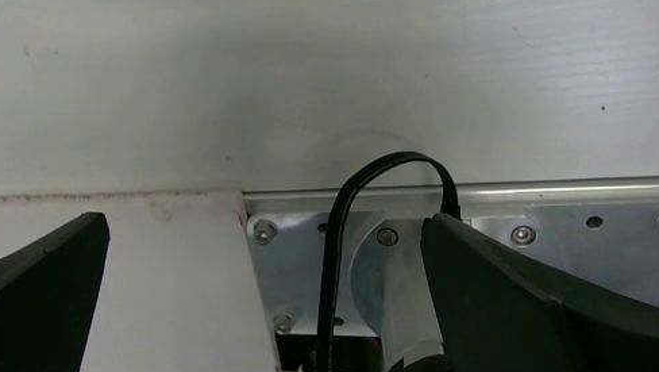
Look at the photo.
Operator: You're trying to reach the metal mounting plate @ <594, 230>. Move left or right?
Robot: right
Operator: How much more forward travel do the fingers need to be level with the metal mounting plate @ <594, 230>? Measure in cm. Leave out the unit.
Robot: 3.2
